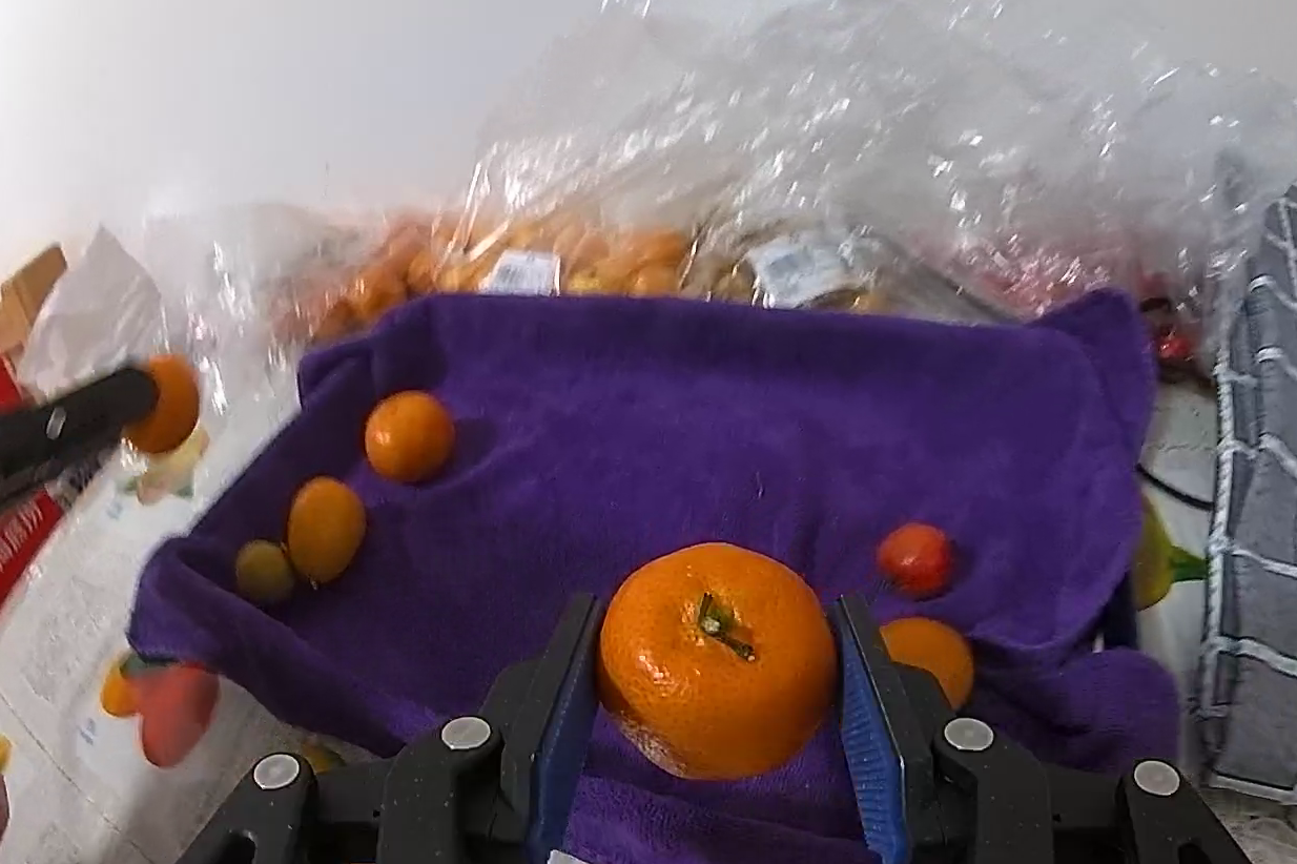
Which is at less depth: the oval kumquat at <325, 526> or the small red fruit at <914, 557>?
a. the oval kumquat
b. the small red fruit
b.
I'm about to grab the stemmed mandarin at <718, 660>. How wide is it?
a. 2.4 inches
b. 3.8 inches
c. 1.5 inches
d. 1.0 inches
c.
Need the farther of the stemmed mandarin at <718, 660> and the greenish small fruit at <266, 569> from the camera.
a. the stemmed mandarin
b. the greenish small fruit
b.
